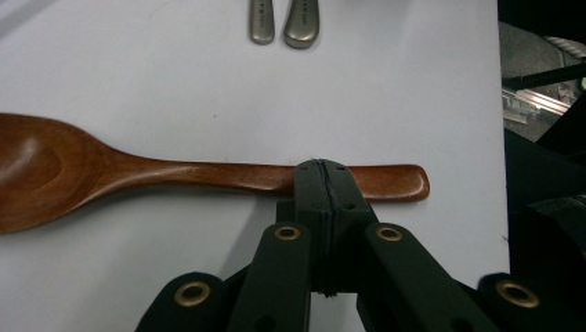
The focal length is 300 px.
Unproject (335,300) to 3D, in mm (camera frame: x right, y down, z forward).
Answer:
(13, 43, 96)

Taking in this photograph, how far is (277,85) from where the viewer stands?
0.142 metres

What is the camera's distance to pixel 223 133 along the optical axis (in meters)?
0.125

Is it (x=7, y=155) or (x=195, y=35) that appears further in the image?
(x=195, y=35)

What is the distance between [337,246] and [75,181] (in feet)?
0.277

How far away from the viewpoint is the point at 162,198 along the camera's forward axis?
109 millimetres

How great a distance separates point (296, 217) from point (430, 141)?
0.091 m

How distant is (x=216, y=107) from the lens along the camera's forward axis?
0.430ft

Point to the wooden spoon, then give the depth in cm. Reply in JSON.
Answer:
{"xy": [138, 169], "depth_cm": 10.0}

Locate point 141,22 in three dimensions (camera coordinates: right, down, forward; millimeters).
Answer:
(-76, -72, 149)

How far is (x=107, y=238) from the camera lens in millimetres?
99

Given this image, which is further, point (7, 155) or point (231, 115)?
point (231, 115)

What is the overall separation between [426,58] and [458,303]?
14.9cm

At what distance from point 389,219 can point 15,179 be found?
12.4 cm

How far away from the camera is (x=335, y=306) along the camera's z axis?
9.7 cm

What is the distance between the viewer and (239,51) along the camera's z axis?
0.149 metres

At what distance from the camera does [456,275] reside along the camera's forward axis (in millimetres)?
109

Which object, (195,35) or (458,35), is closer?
(195,35)
